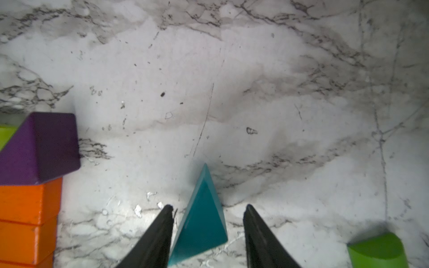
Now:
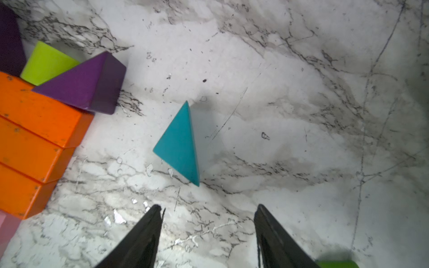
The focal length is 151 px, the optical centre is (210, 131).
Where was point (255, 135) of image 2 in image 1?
[239, 134]
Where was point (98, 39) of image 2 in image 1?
[34, 94]
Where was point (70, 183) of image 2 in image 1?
[66, 251]
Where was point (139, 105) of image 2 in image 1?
[103, 148]
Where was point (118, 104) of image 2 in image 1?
[81, 155]
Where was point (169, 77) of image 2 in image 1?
[123, 105]
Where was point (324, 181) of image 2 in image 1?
[335, 156]
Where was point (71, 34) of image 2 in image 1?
[5, 100]
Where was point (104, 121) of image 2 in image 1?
[75, 178]
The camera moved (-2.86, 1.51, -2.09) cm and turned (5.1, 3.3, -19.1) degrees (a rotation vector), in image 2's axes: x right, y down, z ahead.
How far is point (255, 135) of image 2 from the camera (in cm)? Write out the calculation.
Match in image 1: (239, 134)
Lens distortion: small
Corrected for the turn = (239, 134) rotated by (-5.1, -3.3, 19.1) degrees = (226, 155)
Parallax in x = 226 - 255 = -29 px
Pixels from centre = 226 - 210 = 16 px
Depth = (focal length * move right - pixels from centre * move ahead) / parallax = (151 * (-2.86) - 16 * (-2.09)) / (-29) = (-431.86 - (-33.44)) / (-29) = -398.42 / (-29) = 13.7 cm
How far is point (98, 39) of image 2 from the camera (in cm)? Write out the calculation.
Match in image 1: (34, 94)
Lens distortion: small, but non-square pixels can throw off triangulation
Depth by eye ≈ 13.3 cm
